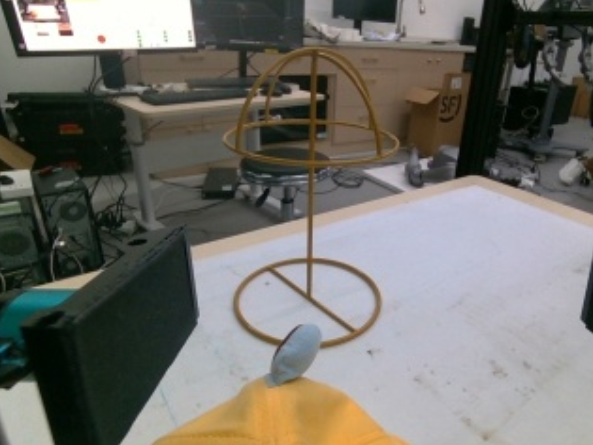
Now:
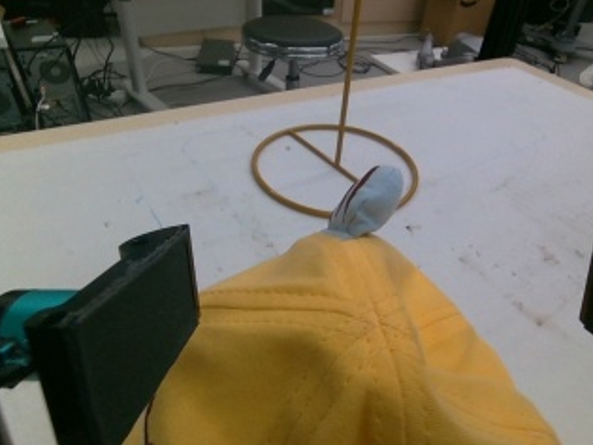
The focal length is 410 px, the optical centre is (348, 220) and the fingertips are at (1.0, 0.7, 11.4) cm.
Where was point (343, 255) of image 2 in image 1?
[264, 401]
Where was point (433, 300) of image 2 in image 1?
[361, 427]
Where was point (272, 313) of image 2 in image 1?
out of view
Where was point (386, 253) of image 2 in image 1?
[302, 395]
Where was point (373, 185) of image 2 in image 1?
[291, 344]
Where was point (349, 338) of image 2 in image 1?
out of view
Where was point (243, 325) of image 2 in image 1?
out of view
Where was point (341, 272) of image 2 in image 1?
[258, 416]
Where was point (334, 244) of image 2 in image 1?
[261, 391]
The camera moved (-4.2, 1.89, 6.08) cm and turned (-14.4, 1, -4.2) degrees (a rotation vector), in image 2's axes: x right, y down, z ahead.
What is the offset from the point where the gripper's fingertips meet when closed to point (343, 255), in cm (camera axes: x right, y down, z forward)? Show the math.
Same point in image 1: (264, 401)
Lens distortion: small
With the camera's turn undone = (264, 401) rotated by (14.4, -1, 4.2) degrees = (254, 282)
Disparity in x = 254 - 343 = -89 px
Pixels from centre = 254 - 348 = -94 px
Depth = (focal length * move right - pixels from centre * move ahead) / disparity = (410 * (-4.2) - (-94) * 6.08) / (-89) = (-1722 - (-571.52)) / (-89) = -1150.48 / (-89) = 12.9 cm
Right of the camera = (x - centre x) * depth / focal length = (343 - 348) * 12.9 / 410 = -0.2 cm
Down from the camera = (y - centre y) * depth / focal length = (255 - 220) * 12.9 / 410 = 1.1 cm
Offset = (right, down, depth) - fingertips = (-0.2, 1.1, 12.9) - (1.0, 0.7, 11.4) = (-1.2, 0.4, 1.5) cm
If I closed now, would that point be between the fingertips? maybe
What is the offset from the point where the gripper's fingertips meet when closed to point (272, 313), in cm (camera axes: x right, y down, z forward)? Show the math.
Same point in image 1: out of view, so can't triangulate
Estimated depth ~ 11.9 cm
Right of the camera = (x - centre x) * depth / focal length = (272 - 348) * 11.9 / 410 = -2.2 cm
Down from the camera = (y - centre y) * depth / focal length = (313 - 220) * 11.9 / 410 = 2.7 cm
Offset = (right, down, depth) - fingertips = (-2.2, 2.7, 11.9) - (1.0, 0.7, 11.4) = (-3.2, 2.0, 0.5) cm
If I closed now, would that point be between the fingertips? no
